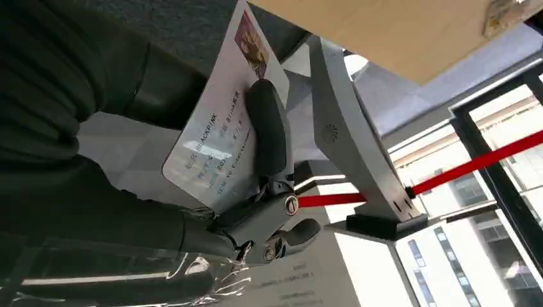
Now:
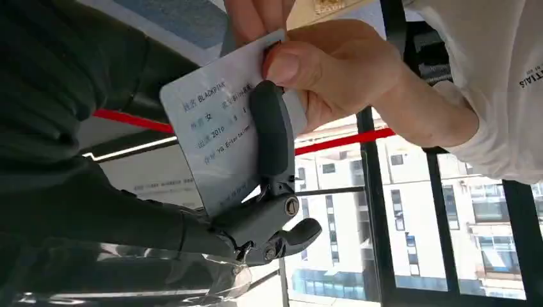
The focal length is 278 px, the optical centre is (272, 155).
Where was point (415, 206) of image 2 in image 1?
out of view
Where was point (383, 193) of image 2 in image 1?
[526, 205]
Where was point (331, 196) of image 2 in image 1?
[455, 224]
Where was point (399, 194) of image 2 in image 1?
out of view
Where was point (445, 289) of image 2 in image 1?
out of view
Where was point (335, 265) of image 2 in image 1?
out of view
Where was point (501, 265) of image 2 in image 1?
out of view
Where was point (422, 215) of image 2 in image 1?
out of view
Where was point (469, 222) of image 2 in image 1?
out of view
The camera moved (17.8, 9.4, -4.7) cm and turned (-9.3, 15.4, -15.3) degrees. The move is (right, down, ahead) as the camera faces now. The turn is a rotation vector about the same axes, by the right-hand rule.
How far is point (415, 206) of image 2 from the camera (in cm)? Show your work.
In image 1: out of view, so can't triangulate
Estimated depth: about 312.5 cm
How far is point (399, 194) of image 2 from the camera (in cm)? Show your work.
In image 1: out of view, so can't triangulate
Estimated depth: about 321.7 cm
